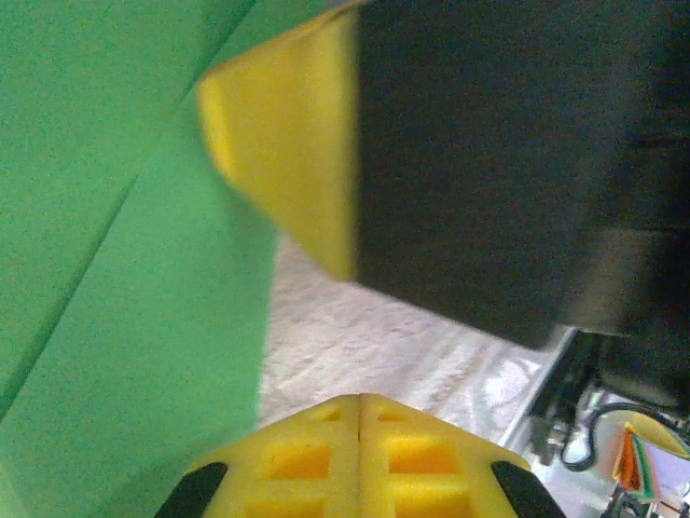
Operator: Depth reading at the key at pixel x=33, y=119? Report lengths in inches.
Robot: I can't see the key here.
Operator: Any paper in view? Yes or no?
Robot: yes
